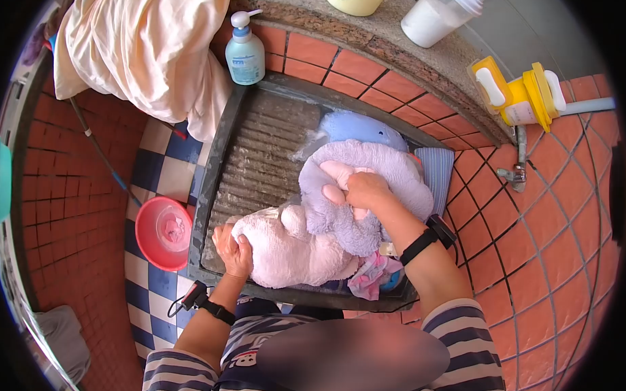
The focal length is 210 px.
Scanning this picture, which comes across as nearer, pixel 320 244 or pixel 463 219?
pixel 320 244

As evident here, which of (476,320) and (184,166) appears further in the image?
(184,166)

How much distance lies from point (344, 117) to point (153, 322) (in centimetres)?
178.8

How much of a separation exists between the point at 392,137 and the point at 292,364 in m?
0.534

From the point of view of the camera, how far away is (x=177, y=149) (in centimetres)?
106.6

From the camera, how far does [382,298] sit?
569 mm

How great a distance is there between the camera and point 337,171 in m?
0.464

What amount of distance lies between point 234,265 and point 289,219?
0.153m

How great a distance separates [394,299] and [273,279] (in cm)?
42.4

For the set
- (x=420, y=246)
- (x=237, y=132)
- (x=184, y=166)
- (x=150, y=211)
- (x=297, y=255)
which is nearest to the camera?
(x=420, y=246)

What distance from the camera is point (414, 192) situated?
0.418 metres

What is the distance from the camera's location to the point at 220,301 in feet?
1.131

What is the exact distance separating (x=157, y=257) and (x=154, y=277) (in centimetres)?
21.5

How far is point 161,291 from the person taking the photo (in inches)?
41.25

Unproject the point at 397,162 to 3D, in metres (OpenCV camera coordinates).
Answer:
(0.186, -0.073, 0.433)

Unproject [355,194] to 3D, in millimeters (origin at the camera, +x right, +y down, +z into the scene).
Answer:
(88, -3, 422)

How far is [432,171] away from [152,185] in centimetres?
139.6

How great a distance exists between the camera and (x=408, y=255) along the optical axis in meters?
0.307

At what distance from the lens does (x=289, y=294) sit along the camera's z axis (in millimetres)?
490

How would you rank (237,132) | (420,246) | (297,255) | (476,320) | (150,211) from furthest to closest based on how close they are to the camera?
(150,211) > (237,132) > (297,255) > (420,246) > (476,320)

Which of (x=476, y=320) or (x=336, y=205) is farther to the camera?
(x=336, y=205)

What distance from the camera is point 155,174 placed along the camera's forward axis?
39.74 inches

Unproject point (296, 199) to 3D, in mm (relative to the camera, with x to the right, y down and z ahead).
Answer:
(-39, 10, 490)
